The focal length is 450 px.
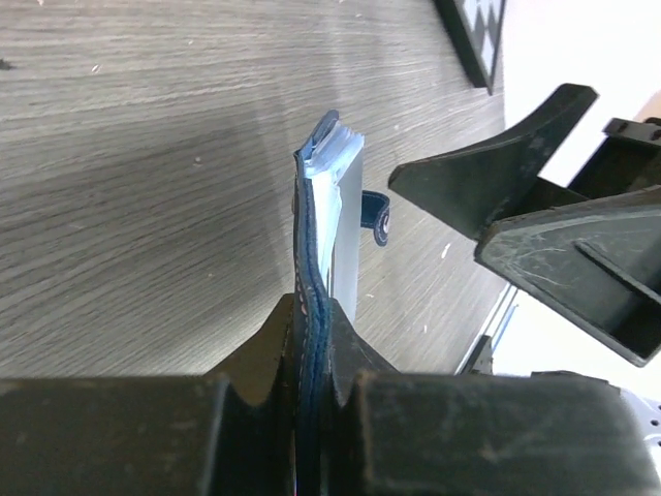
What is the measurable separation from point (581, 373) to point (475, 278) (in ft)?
1.182

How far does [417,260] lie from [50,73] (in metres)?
0.329

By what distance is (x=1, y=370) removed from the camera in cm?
13.6

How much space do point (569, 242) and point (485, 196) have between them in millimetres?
93

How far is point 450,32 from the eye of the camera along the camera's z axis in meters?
0.446

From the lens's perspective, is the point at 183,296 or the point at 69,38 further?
the point at 183,296

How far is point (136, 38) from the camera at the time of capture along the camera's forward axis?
0.554ft

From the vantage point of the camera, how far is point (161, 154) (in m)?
0.181

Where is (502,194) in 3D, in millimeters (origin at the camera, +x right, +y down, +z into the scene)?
(94, -29, 247)

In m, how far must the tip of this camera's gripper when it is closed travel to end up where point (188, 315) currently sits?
0.074

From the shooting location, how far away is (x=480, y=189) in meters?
0.242

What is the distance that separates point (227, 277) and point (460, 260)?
362mm

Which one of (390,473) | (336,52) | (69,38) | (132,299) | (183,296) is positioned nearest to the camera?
(390,473)

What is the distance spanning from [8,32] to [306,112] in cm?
15.6

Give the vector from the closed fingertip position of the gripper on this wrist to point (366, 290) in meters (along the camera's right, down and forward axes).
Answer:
(0.035, 0.013, 0.184)

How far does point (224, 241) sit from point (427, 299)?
27.3 cm

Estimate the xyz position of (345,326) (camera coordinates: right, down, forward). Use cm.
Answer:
(0.4, 2.0, 11.2)

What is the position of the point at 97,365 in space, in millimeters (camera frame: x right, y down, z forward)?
(-87, 44, 162)

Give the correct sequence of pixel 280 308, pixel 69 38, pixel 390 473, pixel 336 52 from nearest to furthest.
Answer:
pixel 390 473 → pixel 280 308 → pixel 69 38 → pixel 336 52

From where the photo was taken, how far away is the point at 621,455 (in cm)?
3.1

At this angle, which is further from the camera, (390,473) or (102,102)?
(102,102)

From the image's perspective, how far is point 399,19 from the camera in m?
0.358

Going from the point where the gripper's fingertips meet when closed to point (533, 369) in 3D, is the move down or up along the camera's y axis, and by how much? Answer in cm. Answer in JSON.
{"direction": "down", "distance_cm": 20.1}

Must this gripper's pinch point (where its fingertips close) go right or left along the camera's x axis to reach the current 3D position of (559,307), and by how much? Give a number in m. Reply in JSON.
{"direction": "right", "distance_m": 0.092}

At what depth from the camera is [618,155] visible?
0.774ft

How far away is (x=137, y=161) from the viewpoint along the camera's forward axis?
17.2 cm

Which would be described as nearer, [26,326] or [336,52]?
[26,326]
